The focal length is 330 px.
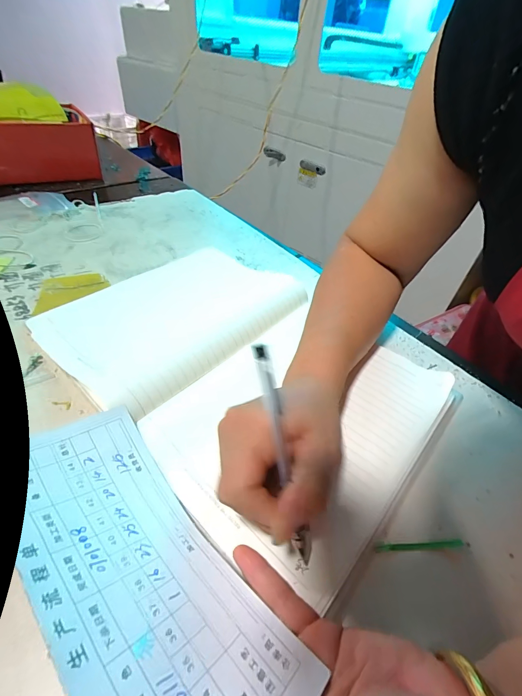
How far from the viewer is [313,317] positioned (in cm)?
32.4

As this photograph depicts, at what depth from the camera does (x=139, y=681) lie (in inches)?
5.40

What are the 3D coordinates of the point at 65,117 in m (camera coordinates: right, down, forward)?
(-0.403, -0.475, 0.674)

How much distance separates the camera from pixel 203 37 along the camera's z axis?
4.132 ft

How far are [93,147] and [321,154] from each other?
0.751 metres

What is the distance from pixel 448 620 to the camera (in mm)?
201

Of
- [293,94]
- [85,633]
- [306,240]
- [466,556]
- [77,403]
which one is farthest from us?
[306,240]

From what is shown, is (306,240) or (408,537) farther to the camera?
(306,240)

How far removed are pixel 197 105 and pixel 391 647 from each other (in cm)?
166.3

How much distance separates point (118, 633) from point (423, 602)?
0.591 feet

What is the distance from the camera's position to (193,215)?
22.54 inches

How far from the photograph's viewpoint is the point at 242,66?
44.97 inches

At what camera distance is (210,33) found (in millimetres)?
1311

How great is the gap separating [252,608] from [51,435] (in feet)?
0.555

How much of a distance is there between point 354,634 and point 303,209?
1.276 metres

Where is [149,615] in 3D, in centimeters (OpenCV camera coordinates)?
(-5.5, 13.2, 16.2)

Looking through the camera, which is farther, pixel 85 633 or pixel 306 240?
pixel 306 240

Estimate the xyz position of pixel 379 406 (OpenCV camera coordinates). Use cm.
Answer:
(10.9, 5.4, 30.2)

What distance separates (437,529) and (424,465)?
4.8cm

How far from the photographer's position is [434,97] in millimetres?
212

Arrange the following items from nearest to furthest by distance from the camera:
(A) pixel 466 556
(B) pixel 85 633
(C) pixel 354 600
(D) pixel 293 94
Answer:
(B) pixel 85 633, (C) pixel 354 600, (A) pixel 466 556, (D) pixel 293 94

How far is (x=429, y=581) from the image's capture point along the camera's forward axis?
215 mm

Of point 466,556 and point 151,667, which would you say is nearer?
point 151,667
